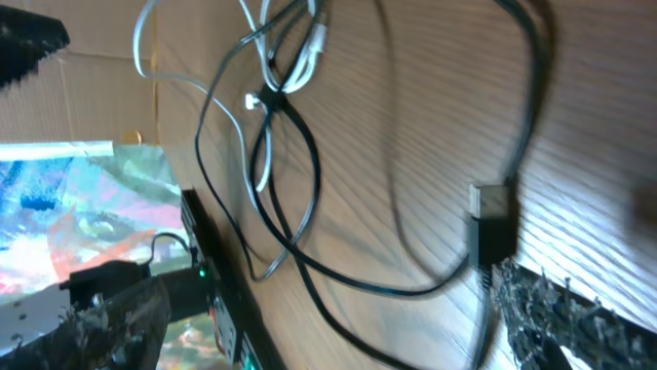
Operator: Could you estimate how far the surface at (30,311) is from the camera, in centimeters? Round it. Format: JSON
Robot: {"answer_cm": 33}
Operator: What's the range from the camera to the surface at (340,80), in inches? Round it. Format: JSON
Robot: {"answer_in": 8}
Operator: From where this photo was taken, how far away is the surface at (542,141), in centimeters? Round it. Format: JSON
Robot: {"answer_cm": 12}
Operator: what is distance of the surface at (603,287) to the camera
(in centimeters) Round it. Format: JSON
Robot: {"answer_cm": 11}
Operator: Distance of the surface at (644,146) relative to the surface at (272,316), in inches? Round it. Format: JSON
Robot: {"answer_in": 13}
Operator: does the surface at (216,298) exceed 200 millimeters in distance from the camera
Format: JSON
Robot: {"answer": true}
